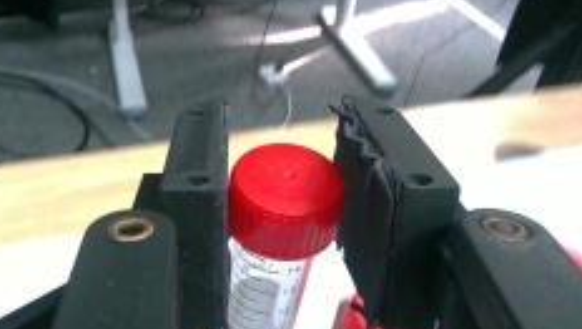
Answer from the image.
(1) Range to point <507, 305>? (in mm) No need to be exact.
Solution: About 60 mm
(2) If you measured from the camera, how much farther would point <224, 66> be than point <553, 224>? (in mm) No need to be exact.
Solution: About 1213 mm
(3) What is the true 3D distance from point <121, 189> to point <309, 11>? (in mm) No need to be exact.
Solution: About 1687 mm
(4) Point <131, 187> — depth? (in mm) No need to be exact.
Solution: About 373 mm
